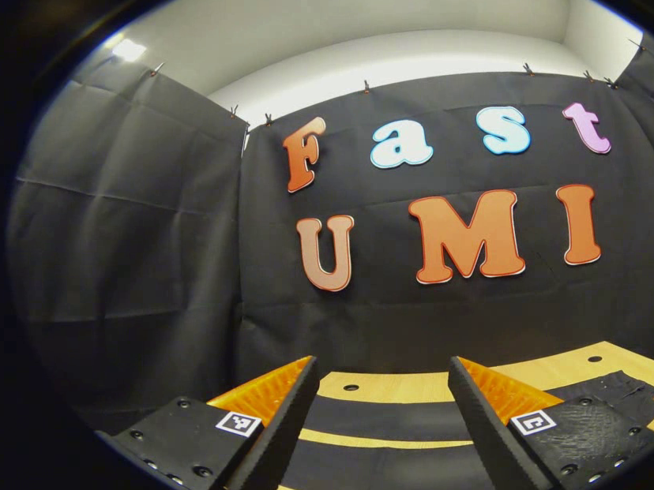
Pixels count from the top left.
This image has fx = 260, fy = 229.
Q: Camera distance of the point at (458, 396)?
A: 4.0 inches
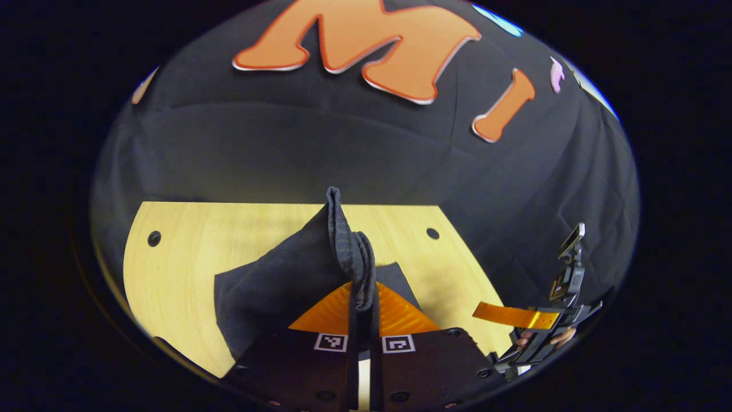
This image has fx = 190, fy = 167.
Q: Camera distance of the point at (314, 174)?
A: 15.5 inches
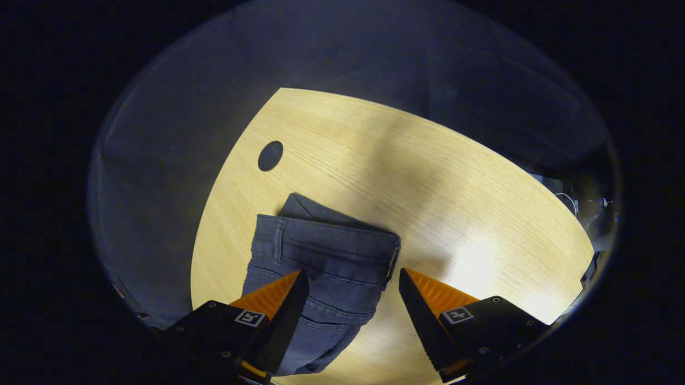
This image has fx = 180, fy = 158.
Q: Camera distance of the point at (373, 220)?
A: 6.7 inches
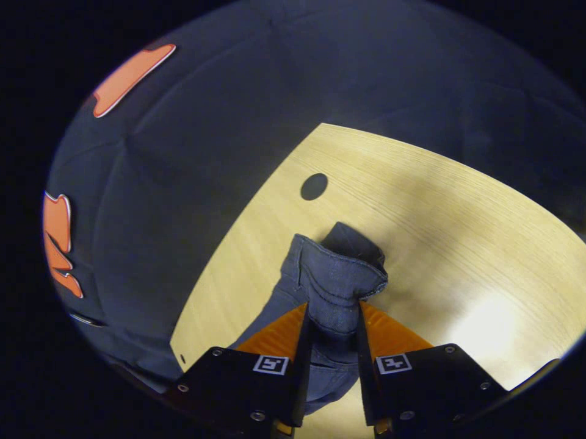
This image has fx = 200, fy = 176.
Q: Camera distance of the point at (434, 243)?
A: 5.8 inches
